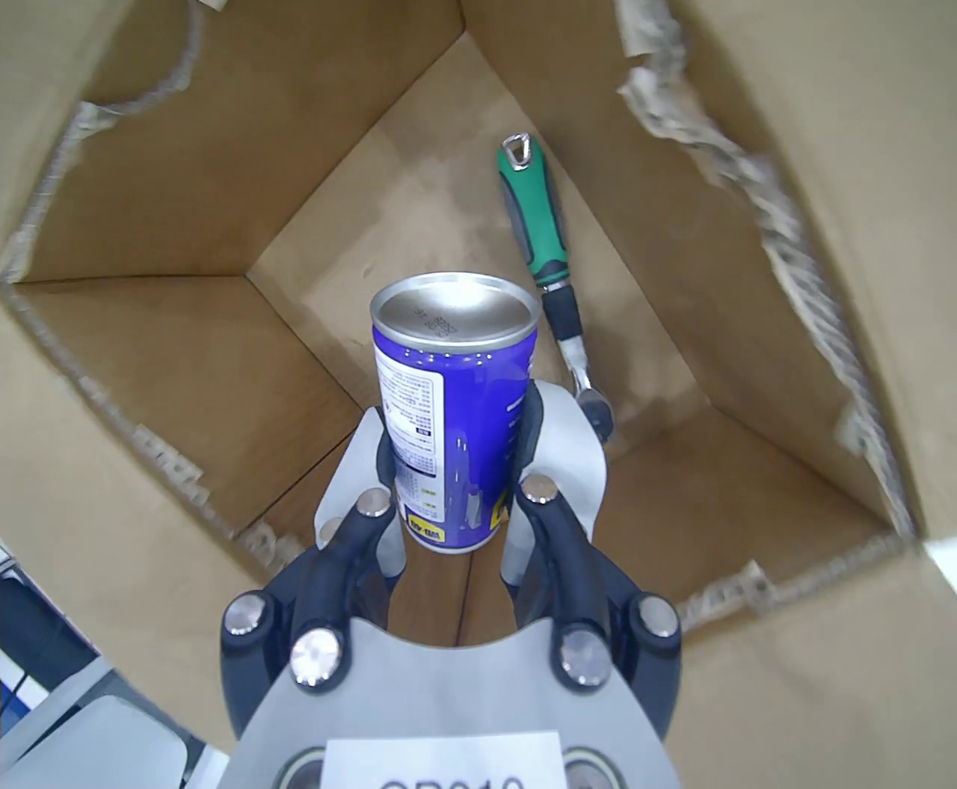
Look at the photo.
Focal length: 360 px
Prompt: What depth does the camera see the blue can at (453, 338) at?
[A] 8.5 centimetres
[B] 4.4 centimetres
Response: A

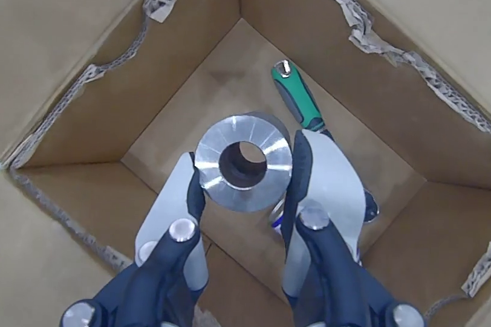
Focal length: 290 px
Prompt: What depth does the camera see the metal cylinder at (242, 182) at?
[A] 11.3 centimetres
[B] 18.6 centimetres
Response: A

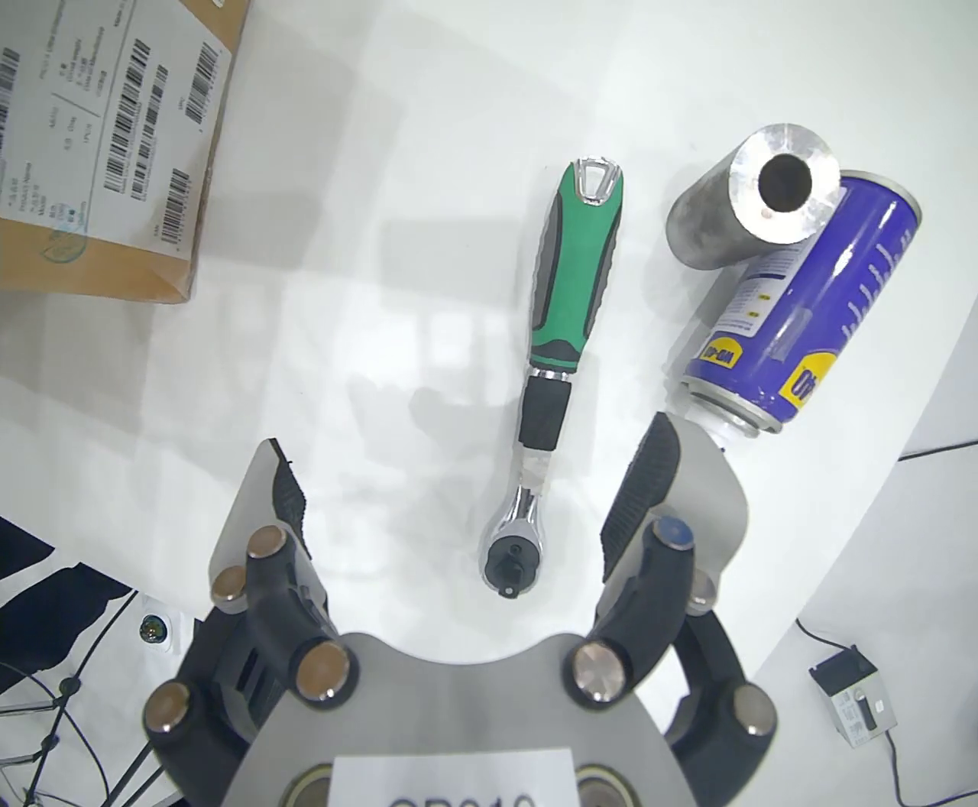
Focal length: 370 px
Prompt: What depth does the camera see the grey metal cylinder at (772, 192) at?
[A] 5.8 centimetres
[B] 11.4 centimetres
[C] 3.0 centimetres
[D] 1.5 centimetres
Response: B

